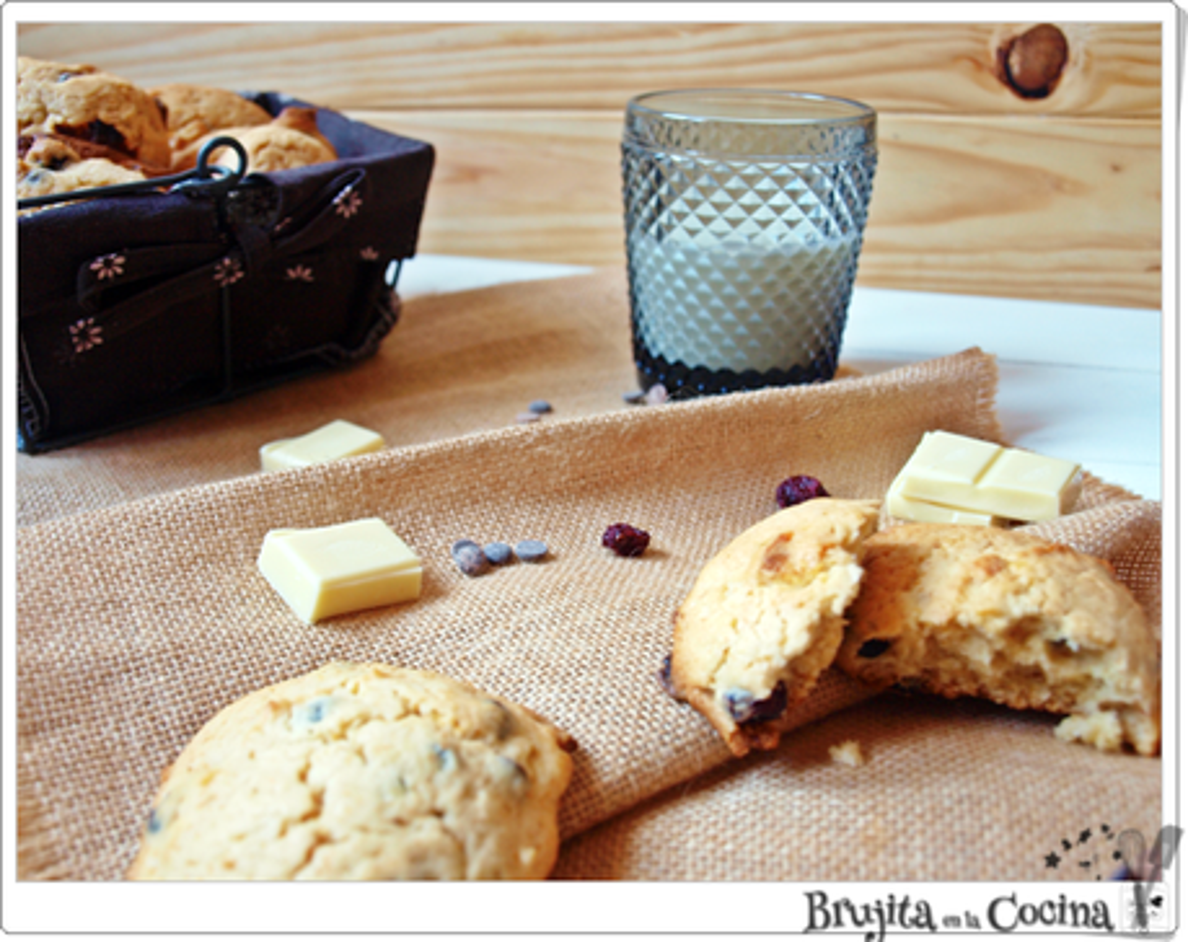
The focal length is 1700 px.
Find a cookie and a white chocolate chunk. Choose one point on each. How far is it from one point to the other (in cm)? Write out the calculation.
Cookie: at (361, 782), depth ≈ 33.1 cm
White chocolate chunk: at (987, 480), depth ≈ 43.3 cm
Offset across the image ≈ 15.7 cm
Depth offset = 43.3 - 33.1 = 10.2 cm
Total distance = √(offset across the image² + depth offset²) = √(15.7² + 10.2²) = 18.7 cm
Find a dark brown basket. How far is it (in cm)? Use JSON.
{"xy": [210, 285], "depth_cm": 47.1}
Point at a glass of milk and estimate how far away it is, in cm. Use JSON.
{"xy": [744, 234], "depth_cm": 48.9}
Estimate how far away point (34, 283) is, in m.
0.438
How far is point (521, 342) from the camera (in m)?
0.562
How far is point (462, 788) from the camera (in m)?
0.333
